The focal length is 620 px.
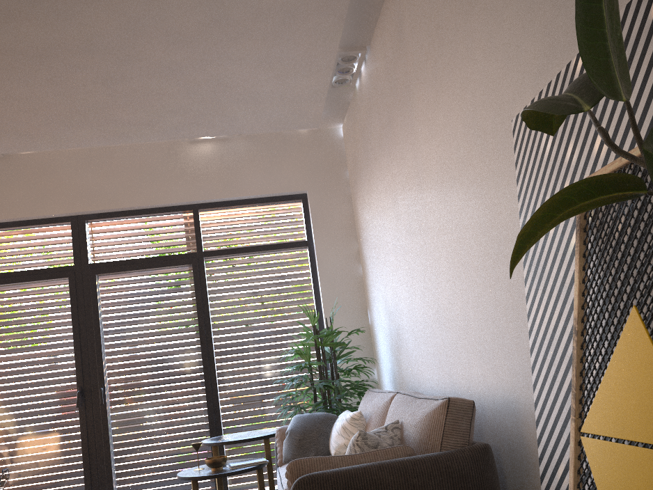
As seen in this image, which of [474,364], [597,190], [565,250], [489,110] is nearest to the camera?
[597,190]

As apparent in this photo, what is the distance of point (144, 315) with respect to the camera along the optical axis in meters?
6.02

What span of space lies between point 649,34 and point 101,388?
5.38 metres

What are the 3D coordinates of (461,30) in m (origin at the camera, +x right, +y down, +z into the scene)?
(0.65, -1.02, 3.03)

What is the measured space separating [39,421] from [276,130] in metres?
3.56

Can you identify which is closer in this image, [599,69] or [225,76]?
[599,69]

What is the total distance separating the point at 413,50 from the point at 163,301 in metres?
3.56

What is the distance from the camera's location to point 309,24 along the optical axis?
14.0ft

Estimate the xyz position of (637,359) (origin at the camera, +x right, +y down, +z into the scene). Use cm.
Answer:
(79, 29, 156)

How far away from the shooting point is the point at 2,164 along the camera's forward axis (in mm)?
6011

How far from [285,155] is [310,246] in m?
0.96

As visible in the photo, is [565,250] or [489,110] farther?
[489,110]

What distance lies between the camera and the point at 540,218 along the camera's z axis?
0.86 meters

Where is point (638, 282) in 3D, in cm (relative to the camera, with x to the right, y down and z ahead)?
(86, 11, 170)

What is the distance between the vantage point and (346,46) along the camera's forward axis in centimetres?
490

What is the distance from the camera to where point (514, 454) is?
285 cm

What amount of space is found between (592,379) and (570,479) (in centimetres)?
33

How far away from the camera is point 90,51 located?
4.25 meters

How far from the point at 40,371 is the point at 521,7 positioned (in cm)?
529

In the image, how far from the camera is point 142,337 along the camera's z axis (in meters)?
5.98

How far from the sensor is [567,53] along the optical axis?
213 cm

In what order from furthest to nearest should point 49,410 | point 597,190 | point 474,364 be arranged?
point 49,410 > point 474,364 > point 597,190

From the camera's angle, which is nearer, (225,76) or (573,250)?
(573,250)
